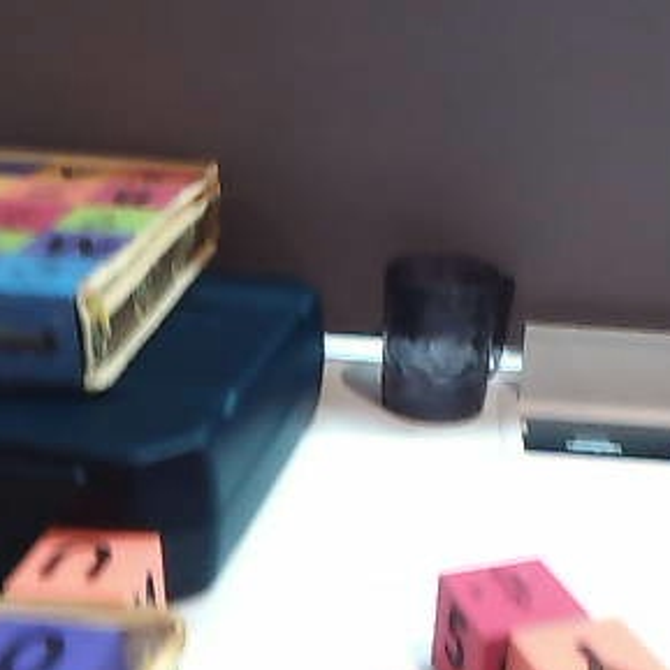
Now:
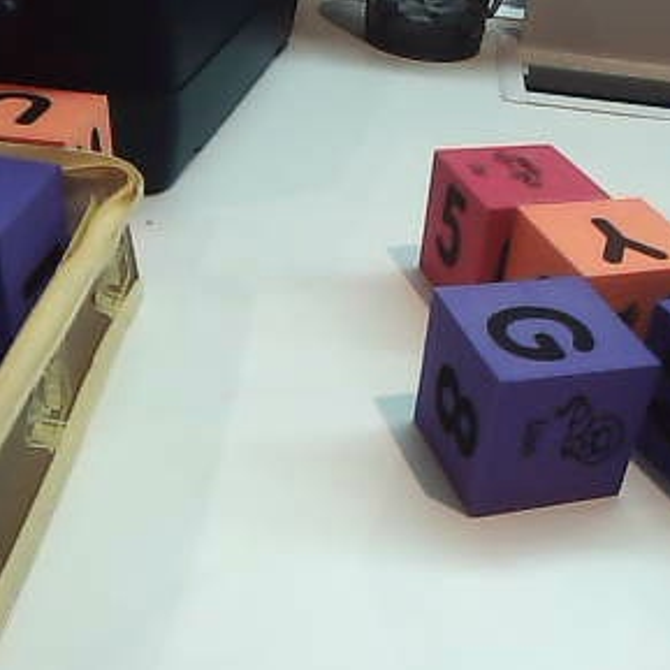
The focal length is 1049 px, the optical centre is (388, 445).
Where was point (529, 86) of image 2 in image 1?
[528, 445]
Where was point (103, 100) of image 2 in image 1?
[156, 541]
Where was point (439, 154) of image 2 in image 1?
[443, 577]
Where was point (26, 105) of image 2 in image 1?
[93, 559]
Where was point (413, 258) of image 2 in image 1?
[427, 657]
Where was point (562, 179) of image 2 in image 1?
[549, 599]
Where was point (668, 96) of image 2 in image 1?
[653, 445]
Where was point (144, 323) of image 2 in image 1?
out of view
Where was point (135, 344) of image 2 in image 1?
out of view
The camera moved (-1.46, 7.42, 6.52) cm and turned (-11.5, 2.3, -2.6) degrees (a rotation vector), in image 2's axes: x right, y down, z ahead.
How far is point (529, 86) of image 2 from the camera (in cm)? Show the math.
Same point in image 1: (528, 445)
Lens distortion: small
Corrected for the turn = (528, 445) rotated by (11.5, -2.3, 2.6) degrees = (492, 238)
Disparity in y = 238 - 86 = 152 px
Pixels from centre = 238 - 445 = -207 px
Depth = (focal length * move down - pixels from centre * move ahead) / disparity = (1049 * 7.42 - (-207) * 6.52) / 152 = (7783.58 - (-1349.64)) / 152 = 9133.22 / 152 = 60.1 cm
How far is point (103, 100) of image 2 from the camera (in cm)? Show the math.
Same point in image 1: (156, 541)
Lens distortion: small
Corrected for the turn = (156, 541) rotated by (11.5, -2.3, 2.6) degrees = (111, 318)
Disparity in y = 318 - 100 = 218 px
Pixels from centre = 318 - 445 = -127 px
Depth = (focal length * move down - pixels from centre * move ahead) / disparity = (1049 * 7.42 - (-127) * 6.52) / 218 = (7783.58 - (-828.04)) / 218 = 8611.62 / 218 = 39.5 cm
